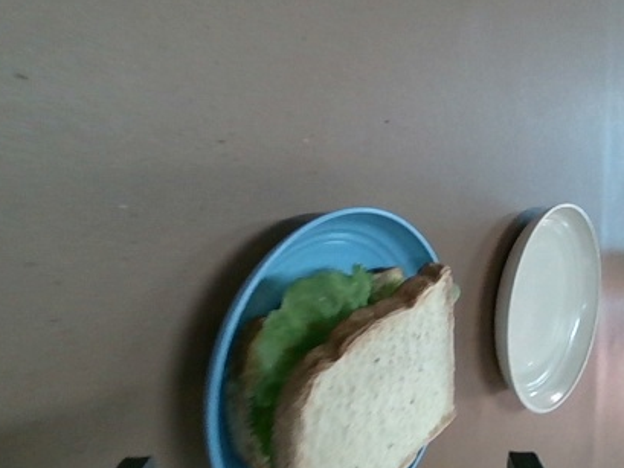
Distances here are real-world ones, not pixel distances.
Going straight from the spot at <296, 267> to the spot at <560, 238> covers 0.35 m.
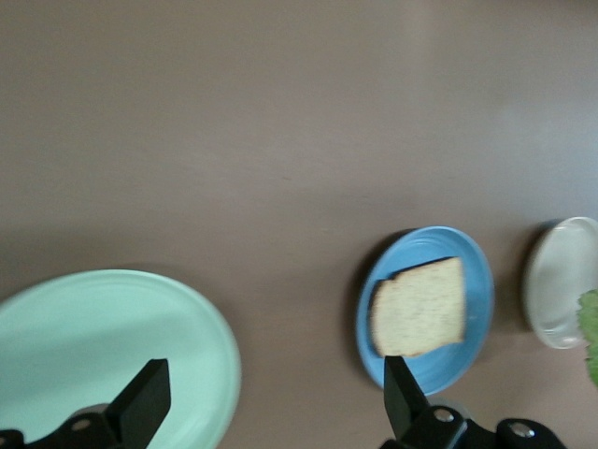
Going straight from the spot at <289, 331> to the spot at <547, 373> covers 0.47 m.
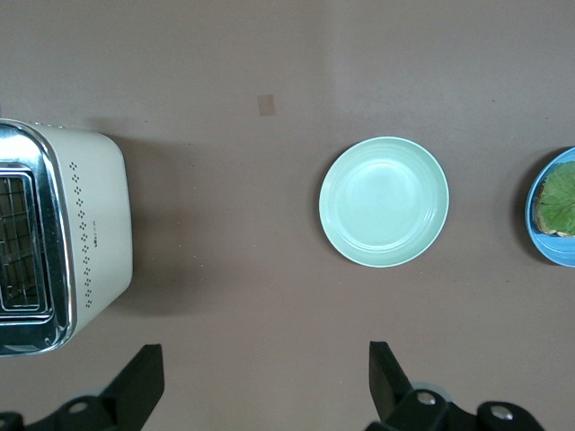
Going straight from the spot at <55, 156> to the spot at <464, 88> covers 0.55 m.
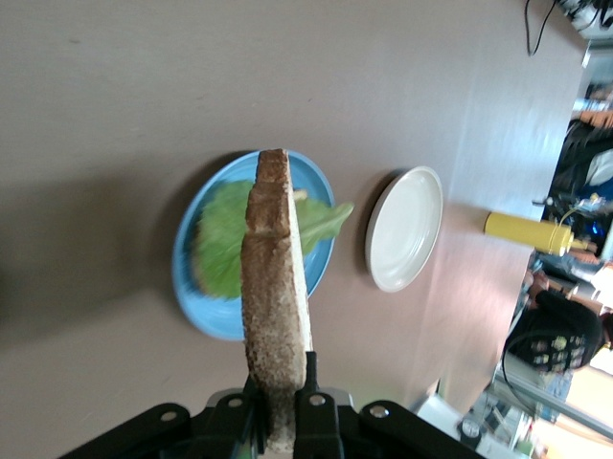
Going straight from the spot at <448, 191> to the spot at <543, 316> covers 1.92 m.
